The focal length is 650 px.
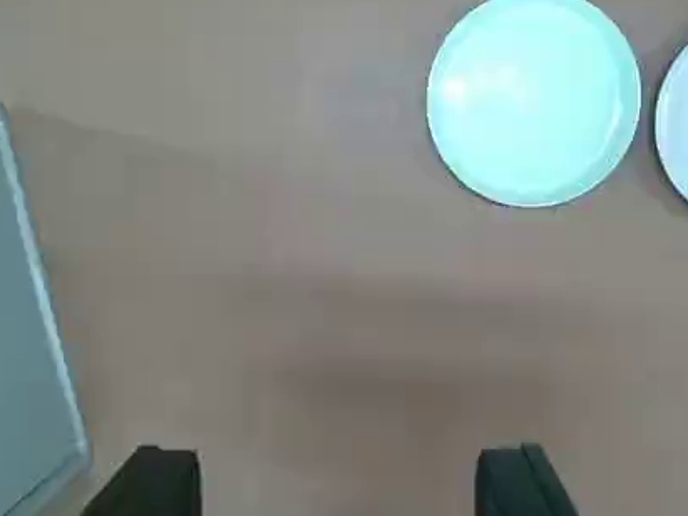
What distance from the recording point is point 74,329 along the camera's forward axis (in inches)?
24.92

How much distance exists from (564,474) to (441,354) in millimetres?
168

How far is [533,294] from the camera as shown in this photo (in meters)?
0.588

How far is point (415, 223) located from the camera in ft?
1.931

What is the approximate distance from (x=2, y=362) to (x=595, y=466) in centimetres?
53.6

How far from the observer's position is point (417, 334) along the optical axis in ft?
1.974

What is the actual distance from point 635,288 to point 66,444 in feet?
1.787

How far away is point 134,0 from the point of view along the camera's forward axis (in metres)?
0.585

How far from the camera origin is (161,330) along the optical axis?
625 mm

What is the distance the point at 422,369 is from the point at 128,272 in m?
0.291

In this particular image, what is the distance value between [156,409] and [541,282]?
1.265ft

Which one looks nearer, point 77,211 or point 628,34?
point 628,34

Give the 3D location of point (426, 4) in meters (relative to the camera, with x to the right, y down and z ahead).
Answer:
(0.073, -0.223, 0.563)

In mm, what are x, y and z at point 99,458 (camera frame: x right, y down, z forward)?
(-239, 197, 650)

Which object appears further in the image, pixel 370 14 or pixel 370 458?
pixel 370 458

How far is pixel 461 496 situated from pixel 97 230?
16.82 inches

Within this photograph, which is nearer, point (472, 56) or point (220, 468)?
point (472, 56)

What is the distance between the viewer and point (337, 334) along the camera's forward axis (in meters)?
0.608

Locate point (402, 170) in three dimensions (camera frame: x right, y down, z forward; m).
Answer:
(0.054, -0.079, 0.584)

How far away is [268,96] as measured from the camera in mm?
586

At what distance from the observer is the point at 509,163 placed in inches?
22.58
